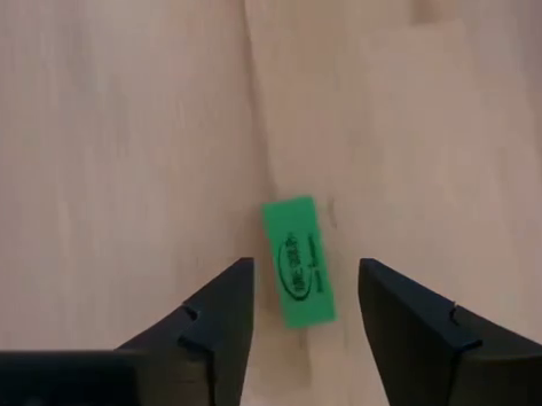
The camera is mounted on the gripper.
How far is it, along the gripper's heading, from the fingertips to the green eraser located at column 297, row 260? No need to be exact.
roughly 3 centimeters
